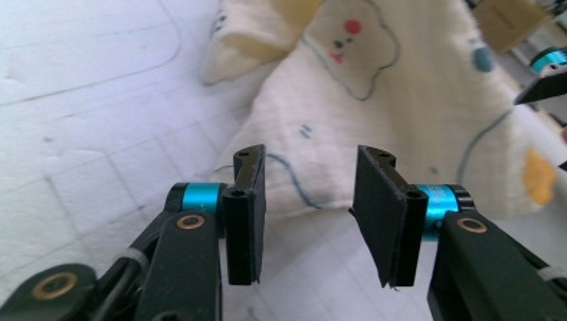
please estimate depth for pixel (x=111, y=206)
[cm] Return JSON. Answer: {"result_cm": 10.7}
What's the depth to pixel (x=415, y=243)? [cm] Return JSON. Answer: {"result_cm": 7.1}
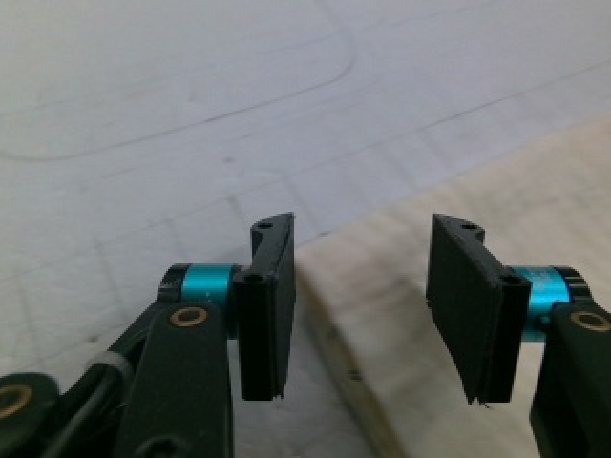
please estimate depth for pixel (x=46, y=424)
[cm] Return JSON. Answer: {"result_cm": 5.2}
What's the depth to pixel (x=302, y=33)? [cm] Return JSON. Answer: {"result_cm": 17.8}
